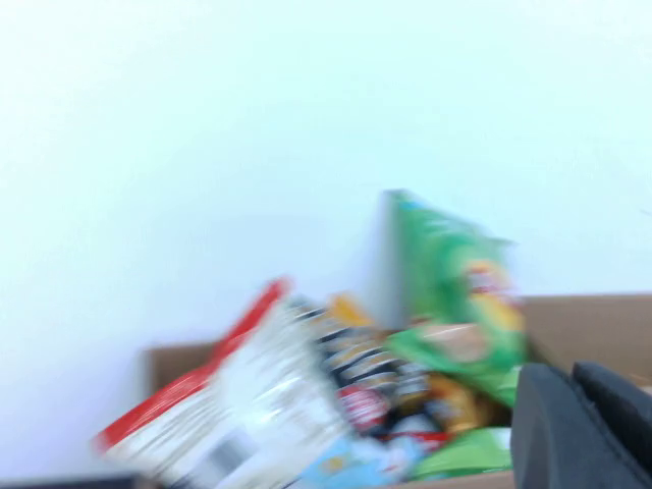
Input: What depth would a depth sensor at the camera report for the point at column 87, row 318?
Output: 51.0 cm
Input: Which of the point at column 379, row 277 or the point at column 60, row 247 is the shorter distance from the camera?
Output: The point at column 60, row 247
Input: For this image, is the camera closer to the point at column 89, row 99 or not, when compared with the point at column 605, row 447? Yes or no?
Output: No
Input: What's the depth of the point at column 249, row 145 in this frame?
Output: 49.6 cm
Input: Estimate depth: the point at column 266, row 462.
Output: 36.3 cm
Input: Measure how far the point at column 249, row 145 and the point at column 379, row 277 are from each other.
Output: 17.1 cm
